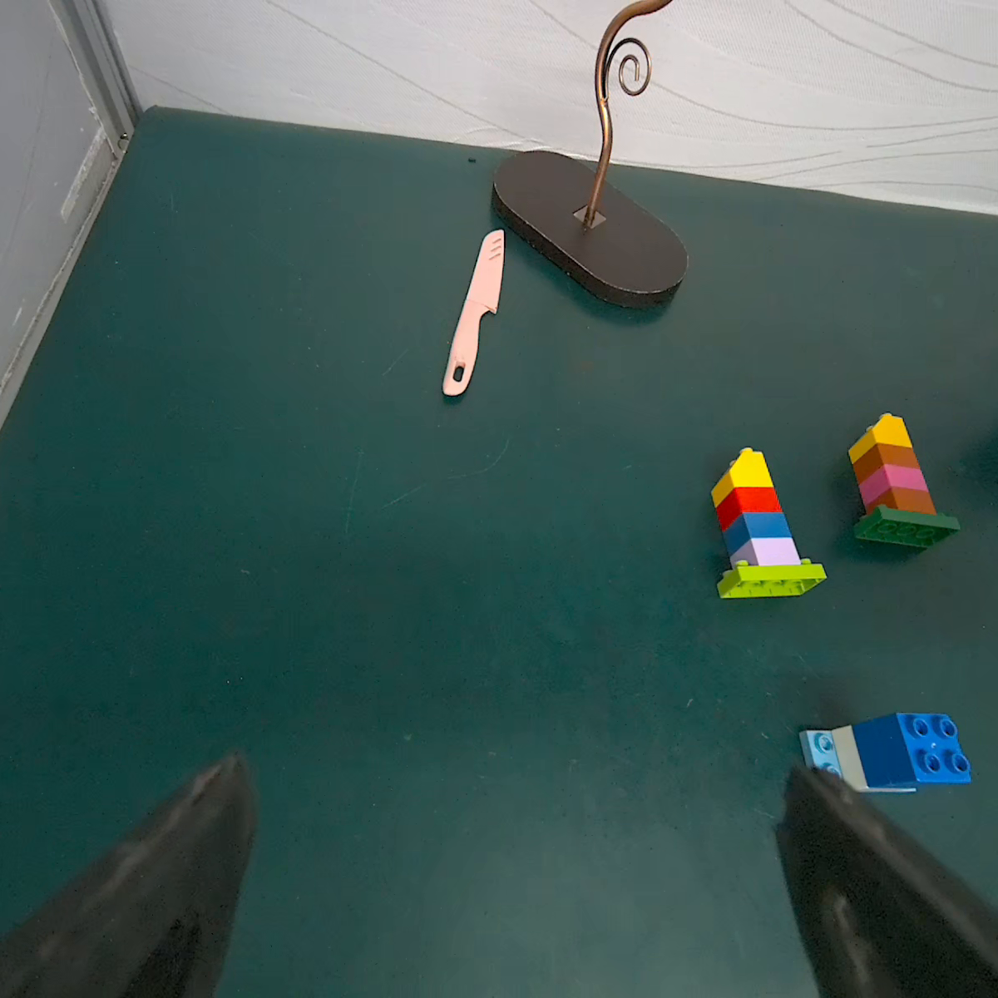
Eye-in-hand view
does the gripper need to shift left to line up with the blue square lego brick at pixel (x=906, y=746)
No.
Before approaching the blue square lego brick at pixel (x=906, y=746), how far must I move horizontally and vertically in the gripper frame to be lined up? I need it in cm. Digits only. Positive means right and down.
+20.5, +16.0
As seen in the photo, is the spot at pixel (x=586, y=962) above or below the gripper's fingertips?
Below.
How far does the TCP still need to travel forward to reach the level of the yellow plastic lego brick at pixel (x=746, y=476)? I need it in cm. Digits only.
30.2
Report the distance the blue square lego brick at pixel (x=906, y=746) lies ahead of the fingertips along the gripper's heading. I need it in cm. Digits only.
14.2
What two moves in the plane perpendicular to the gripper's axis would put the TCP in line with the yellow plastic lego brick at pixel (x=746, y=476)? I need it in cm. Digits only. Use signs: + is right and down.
+16.6, +9.0
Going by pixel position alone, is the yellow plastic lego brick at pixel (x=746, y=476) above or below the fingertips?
Above.
